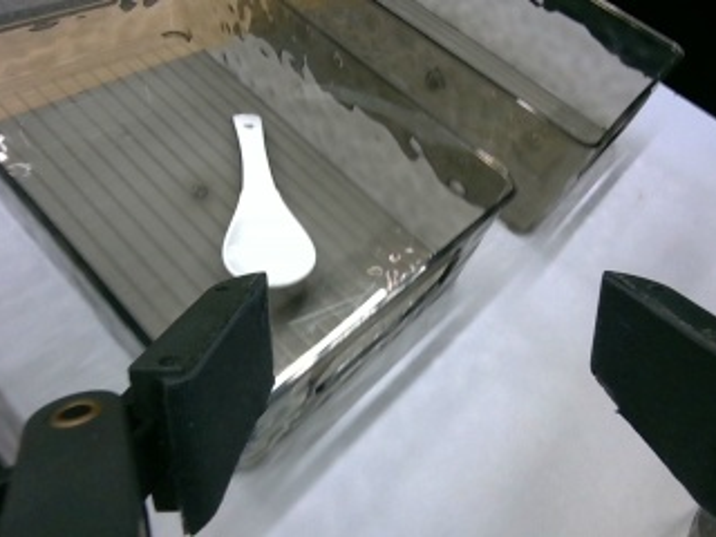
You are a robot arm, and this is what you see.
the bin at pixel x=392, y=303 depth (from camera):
16.8 centimeters
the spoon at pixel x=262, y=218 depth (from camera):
25.0 centimeters
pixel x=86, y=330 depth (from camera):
22.1 centimeters
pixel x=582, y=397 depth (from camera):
24.1 centimeters
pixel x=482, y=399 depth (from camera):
23.2 centimeters
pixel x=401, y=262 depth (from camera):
26.5 centimeters
